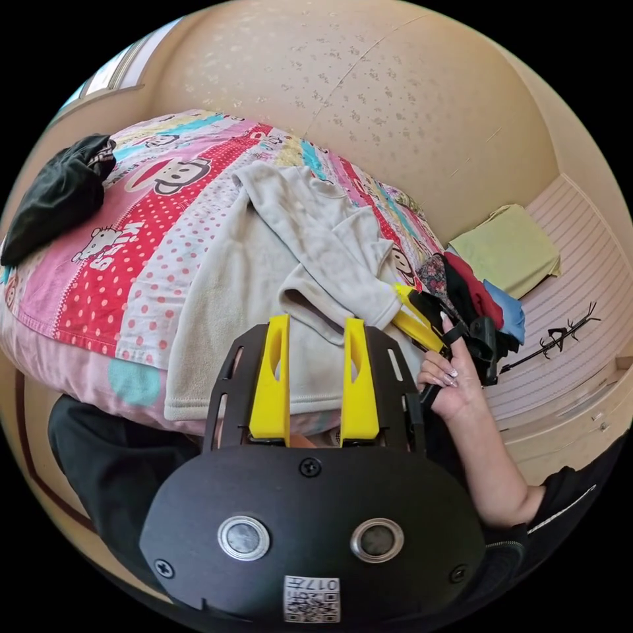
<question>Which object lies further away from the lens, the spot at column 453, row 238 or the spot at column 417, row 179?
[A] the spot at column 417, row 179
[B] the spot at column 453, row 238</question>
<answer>B</answer>
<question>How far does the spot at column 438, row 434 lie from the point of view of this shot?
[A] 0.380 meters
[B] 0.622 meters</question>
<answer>A</answer>
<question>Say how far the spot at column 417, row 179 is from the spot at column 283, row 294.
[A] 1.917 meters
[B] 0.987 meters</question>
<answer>A</answer>
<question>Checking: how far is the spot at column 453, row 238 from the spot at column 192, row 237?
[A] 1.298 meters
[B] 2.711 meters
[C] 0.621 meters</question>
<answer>B</answer>
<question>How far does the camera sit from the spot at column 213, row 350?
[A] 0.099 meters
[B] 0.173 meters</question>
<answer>B</answer>
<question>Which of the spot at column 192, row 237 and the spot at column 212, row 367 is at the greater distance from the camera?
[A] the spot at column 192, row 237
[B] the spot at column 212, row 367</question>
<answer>A</answer>
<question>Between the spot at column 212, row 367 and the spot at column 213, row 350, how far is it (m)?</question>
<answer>0.018 meters.</answer>
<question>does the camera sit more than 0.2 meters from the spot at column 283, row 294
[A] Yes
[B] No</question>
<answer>A</answer>
